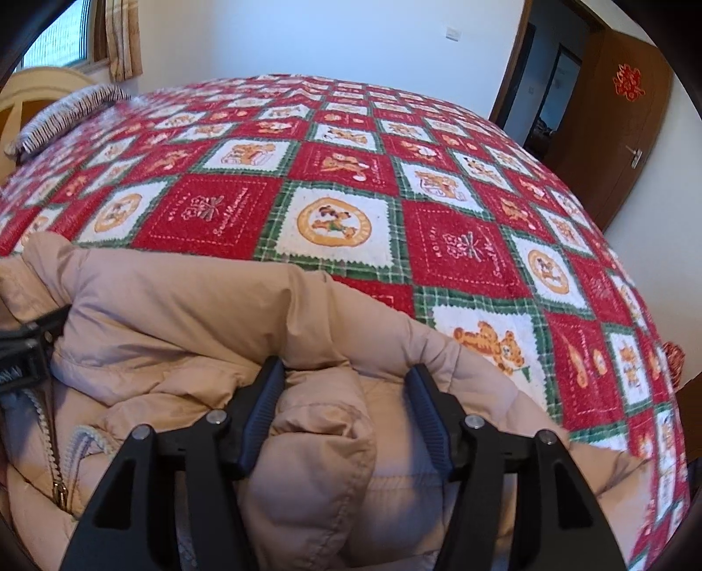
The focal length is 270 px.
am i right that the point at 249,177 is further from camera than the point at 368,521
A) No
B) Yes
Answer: B
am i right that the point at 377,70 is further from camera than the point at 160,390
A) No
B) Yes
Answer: B
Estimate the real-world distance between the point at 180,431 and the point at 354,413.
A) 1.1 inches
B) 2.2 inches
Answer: B
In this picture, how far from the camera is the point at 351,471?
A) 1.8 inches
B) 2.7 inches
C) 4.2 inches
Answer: B
